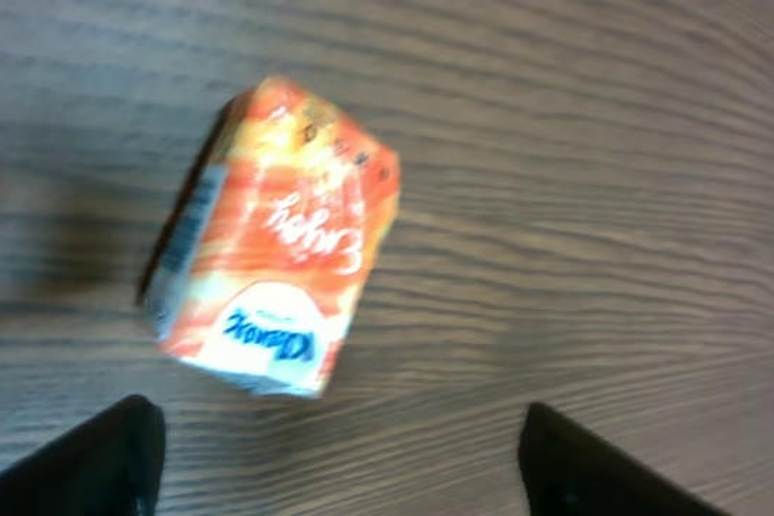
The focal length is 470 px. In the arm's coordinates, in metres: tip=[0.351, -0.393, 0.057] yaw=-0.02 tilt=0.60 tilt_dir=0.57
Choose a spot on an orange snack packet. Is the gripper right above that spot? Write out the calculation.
Orange snack packet: pixel (290, 209)
Spot straight below the gripper: (268, 367)
Gap right in the picture ≈ 0.006 m
Gap up in the picture ≈ 0.042 m
Picture right, in the arm's axes = (cos(yaw), sin(yaw)) = (cos(-0.02), sin(-0.02)) = (1.000, -0.020)
Picture up, in the arm's axes = (-sin(yaw), cos(yaw)) = (0.020, 1.000)
Move = gap right * picture right + gap up * picture up = 0.006 * (1.000, -0.020) + 0.042 * (0.020, 1.000) = (0.007, 0.042) m
Target = tip + move = (0.351, -0.393) + (0.007, 0.042) = (0.358, -0.351) m
Length of the move = sqrt(0.007^2 + 0.042^2) = 0.043 m
Lined up (within 0.02 m)? 0.043 >= 0.02, so no
